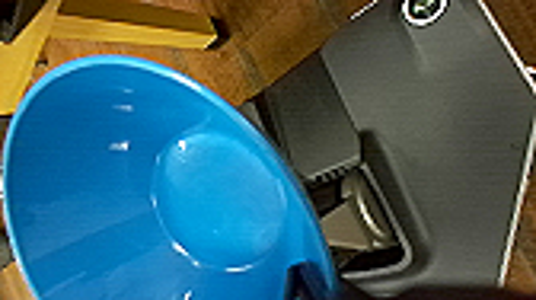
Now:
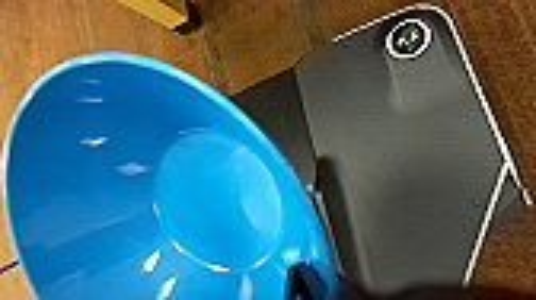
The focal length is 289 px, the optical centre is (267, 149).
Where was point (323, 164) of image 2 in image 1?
[366, 136]
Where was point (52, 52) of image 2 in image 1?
hidden
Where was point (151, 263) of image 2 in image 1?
hidden
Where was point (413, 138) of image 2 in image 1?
[445, 97]
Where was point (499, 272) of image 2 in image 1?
out of view
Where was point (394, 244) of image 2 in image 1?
[442, 195]
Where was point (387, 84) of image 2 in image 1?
[411, 50]
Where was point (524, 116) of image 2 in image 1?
out of view
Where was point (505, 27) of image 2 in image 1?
out of view
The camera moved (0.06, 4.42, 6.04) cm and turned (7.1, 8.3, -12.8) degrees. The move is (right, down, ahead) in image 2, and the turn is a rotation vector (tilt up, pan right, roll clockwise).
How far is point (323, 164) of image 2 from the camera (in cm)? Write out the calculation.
In image 1: (366, 136)
Lens distortion: small
With the camera's turn undone = (366, 136) rotated by (-7.1, -8.3, 12.8) degrees = (318, 188)
Disparity in y = 188 - 164 = 24 px
Pixels from centre = 188 - 149 = 39 px
Depth = (focal length * move down - pixels from centre * move ahead) / disparity = (289 * 4.42 - 39 * 6.04) / 24 = (1277.38 - 235.56) / 24 = 1041.82 / 24 = 43.4 cm
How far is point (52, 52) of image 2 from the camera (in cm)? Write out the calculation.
In image 1: hidden, so can't triangulate
Depth by eye: about 144.7 cm
